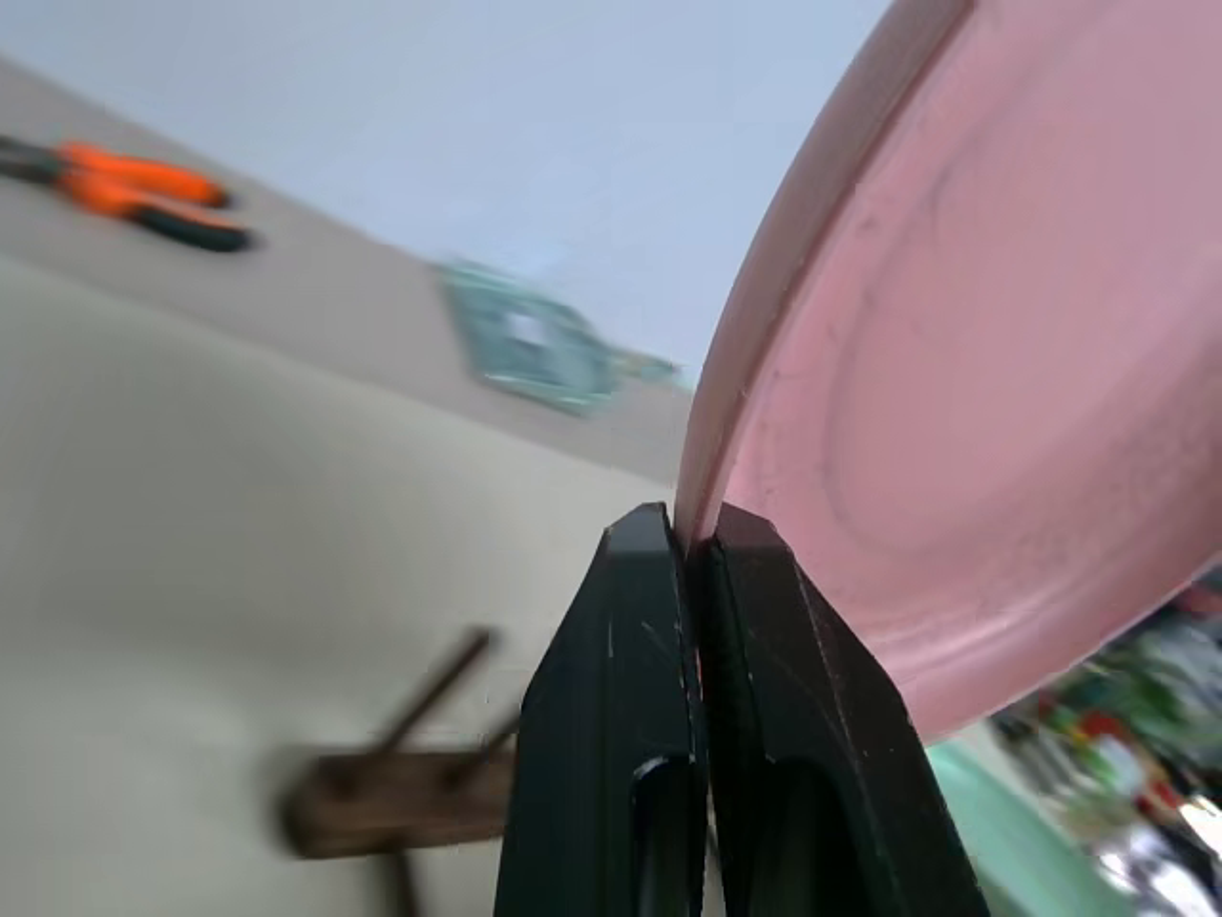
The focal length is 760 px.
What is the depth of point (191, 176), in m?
0.426
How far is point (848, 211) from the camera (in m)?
0.062
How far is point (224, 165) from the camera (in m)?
0.496
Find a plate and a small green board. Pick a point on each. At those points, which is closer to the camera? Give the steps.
Plate: at (991, 381), depth ≈ 13.5 cm
Small green board: at (535, 346), depth ≈ 56.3 cm
Depths: 13.5 < 56.3
Closer to the camera: plate
